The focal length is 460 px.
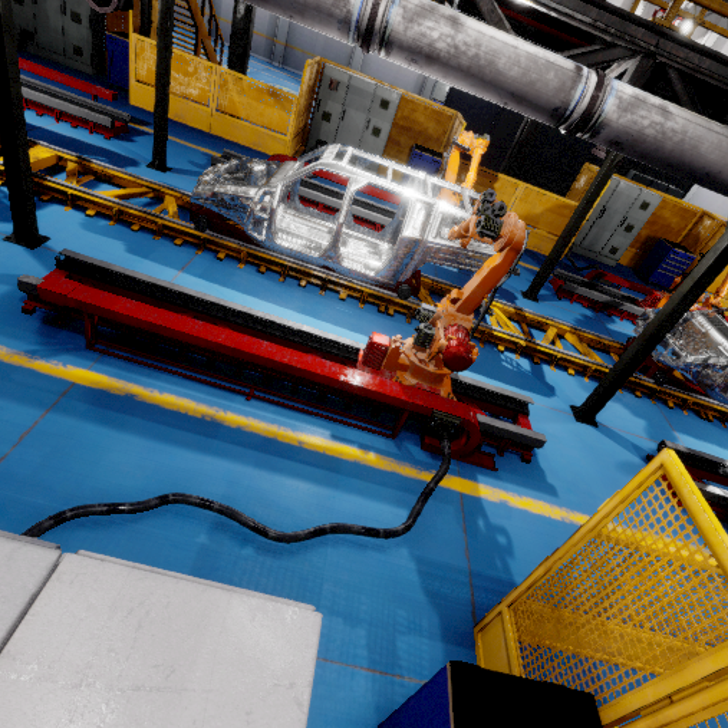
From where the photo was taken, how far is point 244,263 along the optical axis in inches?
283

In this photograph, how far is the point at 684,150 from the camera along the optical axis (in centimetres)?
425

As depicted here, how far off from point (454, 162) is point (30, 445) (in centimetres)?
837

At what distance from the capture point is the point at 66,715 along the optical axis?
92cm

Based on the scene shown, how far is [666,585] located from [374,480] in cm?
278

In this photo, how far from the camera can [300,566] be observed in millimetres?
3644

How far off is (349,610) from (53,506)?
2379mm

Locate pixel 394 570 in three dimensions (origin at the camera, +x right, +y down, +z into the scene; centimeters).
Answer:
(26, 178, 387)

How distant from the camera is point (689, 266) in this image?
545 inches

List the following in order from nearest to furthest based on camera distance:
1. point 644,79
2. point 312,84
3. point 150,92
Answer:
point 644,79 < point 150,92 < point 312,84

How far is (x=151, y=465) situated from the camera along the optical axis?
3.93 metres

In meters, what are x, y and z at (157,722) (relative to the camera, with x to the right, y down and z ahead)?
(-0.44, 0.77, 0.95)

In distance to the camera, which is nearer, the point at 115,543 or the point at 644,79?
the point at 115,543

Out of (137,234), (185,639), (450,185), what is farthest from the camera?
(450,185)

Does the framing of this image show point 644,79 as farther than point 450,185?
No

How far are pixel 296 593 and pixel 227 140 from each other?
38.4 feet

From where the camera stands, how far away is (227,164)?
759 cm

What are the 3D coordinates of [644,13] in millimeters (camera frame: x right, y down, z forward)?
(13396, -16709, 22778)

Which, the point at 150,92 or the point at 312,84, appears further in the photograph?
the point at 312,84

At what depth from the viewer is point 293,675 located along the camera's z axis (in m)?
1.10

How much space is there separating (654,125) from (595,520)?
356cm

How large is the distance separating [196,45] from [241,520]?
16.1m

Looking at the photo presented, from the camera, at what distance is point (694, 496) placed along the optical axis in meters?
2.17
